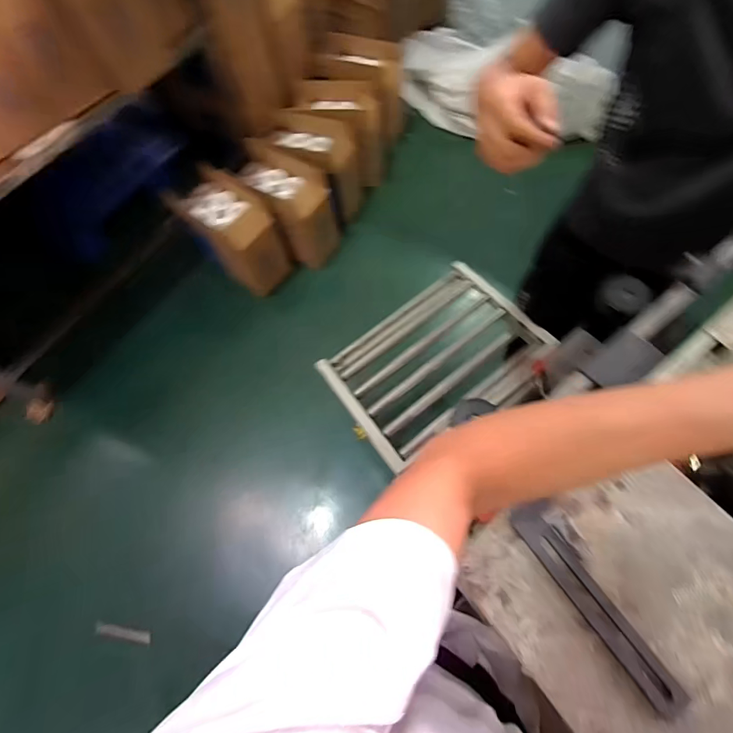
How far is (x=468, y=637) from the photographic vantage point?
20.86 inches

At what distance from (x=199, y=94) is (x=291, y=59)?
39.8cm

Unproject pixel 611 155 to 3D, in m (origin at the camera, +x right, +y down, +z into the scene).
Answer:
(0.409, -0.353, 0.656)

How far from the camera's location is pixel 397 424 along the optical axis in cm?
108.7

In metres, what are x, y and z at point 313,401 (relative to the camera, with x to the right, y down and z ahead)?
(-0.199, 0.131, 1.559)

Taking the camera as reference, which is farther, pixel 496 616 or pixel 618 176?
pixel 618 176

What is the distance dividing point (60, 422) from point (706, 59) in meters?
2.161

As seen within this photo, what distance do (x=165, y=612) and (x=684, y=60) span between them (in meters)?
1.817

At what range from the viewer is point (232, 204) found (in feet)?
5.560

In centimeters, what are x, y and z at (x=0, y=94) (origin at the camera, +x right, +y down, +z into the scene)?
(-106.8, -79.8, 122.5)

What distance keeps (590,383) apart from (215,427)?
1.341 meters

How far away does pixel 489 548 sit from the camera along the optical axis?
41.8 cm

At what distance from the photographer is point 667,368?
473mm

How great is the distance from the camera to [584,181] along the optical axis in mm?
816

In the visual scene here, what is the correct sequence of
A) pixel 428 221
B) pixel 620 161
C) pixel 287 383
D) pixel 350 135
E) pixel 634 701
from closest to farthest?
pixel 634 701 → pixel 620 161 → pixel 428 221 → pixel 287 383 → pixel 350 135

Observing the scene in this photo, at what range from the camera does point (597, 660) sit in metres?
0.368

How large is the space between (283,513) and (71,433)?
38.91 inches

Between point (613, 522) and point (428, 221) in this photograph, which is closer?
point (613, 522)

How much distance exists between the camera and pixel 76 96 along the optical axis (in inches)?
50.49

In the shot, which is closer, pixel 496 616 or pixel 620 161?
pixel 496 616

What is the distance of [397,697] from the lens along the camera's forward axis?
0.196 metres

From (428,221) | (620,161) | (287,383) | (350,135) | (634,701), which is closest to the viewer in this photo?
(634,701)

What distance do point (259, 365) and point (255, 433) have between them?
255 mm
